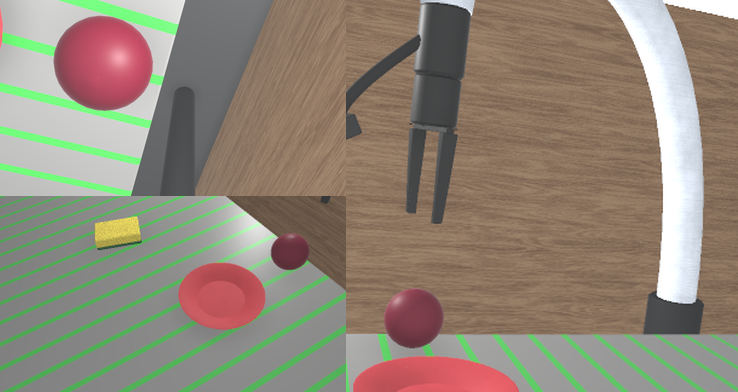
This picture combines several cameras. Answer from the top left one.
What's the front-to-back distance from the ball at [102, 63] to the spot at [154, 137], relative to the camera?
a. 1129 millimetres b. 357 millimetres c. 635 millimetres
a. 1129 millimetres
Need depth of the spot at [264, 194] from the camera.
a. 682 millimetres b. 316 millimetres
a. 682 millimetres
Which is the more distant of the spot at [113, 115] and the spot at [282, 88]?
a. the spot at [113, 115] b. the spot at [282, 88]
b. the spot at [282, 88]
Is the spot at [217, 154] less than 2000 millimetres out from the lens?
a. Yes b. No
a. Yes
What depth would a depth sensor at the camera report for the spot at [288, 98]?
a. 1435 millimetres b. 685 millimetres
b. 685 millimetres
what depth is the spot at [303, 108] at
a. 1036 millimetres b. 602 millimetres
b. 602 millimetres
